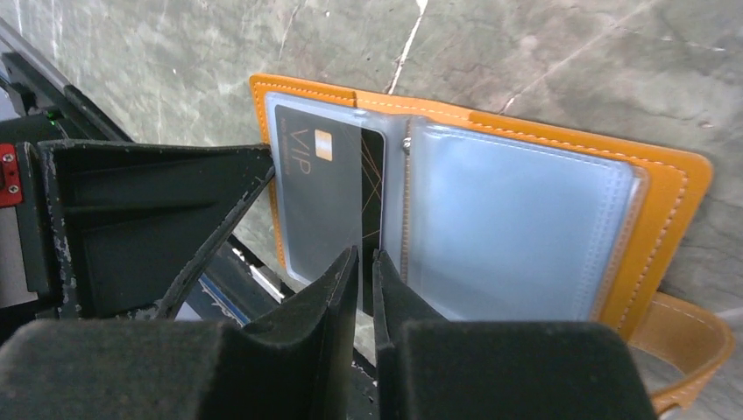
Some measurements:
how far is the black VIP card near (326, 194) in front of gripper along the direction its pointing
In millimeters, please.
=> approximately 23 millimeters
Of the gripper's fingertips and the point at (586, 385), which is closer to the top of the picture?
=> the gripper's fingertips
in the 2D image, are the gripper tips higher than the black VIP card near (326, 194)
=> no
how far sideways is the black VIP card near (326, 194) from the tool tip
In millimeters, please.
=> left 16 millimeters
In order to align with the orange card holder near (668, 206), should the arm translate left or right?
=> right
